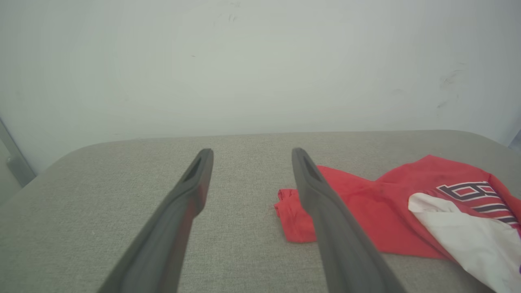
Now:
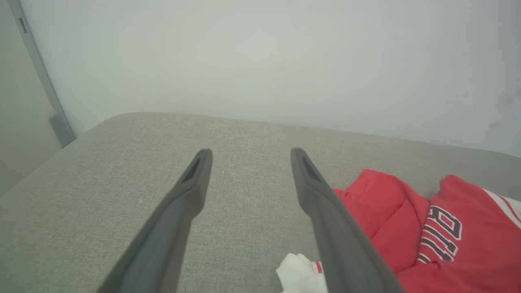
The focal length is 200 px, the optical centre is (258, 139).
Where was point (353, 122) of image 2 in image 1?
[314, 122]
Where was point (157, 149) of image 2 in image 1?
[112, 178]
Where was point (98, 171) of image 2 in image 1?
[51, 210]
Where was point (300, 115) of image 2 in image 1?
[263, 123]
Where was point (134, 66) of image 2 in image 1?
[88, 98]
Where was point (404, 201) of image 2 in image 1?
[351, 190]
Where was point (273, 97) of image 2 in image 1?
[233, 109]
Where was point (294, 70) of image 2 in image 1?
[248, 81]
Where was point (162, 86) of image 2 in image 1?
[120, 114]
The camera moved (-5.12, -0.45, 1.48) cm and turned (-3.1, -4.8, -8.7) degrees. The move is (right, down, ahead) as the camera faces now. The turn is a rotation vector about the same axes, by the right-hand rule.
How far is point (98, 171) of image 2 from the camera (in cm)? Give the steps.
In image 1: (51, 210)
Lens distortion: too large to triangulate
Estimated depth ~ 28.2 cm
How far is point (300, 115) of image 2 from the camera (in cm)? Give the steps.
In image 1: (263, 123)
Lens distortion: small
Corrected for the turn = (263, 123) rotated by (3.1, 4.8, 8.7) degrees = (283, 114)
Parallax in x = 283 - 300 = -17 px
Pixels from centre = 283 - 258 = 25 px
Depth = (focal length * move right - pixels from centre * move ahead) / parallax = (200 * (-5.12) - 25 * 1.48) / (-17) = (-1024 - 37) / (-17) = -1061 / (-17) = 62.4 cm
